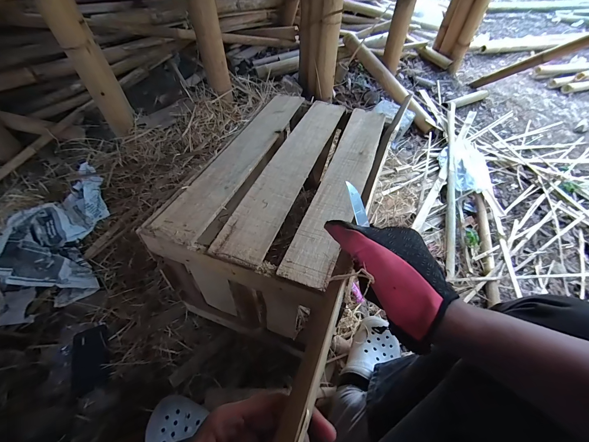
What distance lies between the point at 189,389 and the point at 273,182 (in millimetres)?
547

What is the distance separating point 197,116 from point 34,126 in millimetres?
676

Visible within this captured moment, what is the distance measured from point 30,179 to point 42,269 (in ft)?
1.540

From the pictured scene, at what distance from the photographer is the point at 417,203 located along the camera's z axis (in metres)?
1.085

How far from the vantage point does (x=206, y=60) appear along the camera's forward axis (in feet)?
3.825

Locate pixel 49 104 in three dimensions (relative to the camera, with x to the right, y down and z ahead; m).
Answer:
(-1.211, -0.577, 1.334)

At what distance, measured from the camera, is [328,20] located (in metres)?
1.246

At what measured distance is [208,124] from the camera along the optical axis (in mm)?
1186

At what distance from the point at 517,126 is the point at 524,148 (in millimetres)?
248

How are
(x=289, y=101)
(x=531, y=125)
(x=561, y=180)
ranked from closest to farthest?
(x=289, y=101) < (x=561, y=180) < (x=531, y=125)

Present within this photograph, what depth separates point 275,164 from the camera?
601 millimetres

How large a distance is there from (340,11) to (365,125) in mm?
829

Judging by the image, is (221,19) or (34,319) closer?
(34,319)

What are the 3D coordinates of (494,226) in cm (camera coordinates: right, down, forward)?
(78.8, 2.1, 106.9)

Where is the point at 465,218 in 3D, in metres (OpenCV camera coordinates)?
(0.708, -0.012, 1.118)

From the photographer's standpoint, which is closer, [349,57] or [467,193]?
[467,193]

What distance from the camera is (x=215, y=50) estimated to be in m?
1.159

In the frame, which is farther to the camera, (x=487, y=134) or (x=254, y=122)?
(x=487, y=134)

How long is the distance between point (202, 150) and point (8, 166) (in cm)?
78.6

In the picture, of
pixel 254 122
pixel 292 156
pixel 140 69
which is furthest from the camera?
pixel 140 69

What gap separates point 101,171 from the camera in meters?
1.037

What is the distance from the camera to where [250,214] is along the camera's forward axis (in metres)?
0.498

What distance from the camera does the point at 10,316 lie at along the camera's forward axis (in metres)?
0.757
